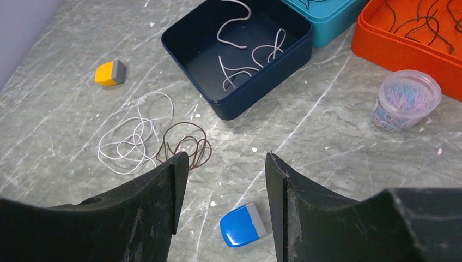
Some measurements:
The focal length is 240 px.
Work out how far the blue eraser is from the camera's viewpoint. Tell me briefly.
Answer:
It's roughly 283 millimetres from the lens.
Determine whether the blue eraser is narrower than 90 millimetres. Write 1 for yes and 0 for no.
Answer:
1
